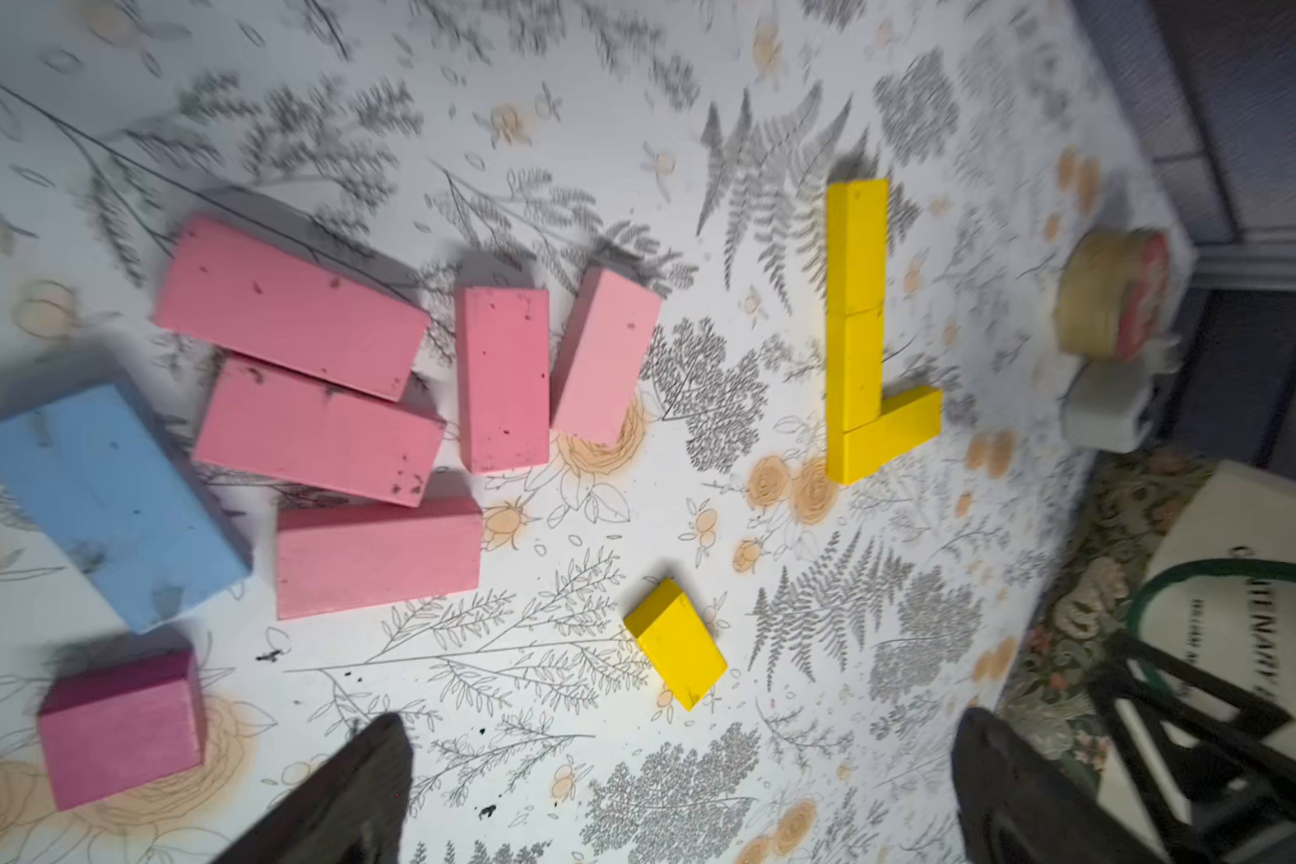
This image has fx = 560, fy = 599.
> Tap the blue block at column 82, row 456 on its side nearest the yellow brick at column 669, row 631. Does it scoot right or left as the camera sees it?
left
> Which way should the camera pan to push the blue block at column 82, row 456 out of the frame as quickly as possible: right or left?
right
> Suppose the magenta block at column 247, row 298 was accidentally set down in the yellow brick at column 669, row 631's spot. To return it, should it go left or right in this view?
left
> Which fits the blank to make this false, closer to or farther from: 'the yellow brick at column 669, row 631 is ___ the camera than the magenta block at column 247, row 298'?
closer to
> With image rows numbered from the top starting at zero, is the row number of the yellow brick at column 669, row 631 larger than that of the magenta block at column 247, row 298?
yes
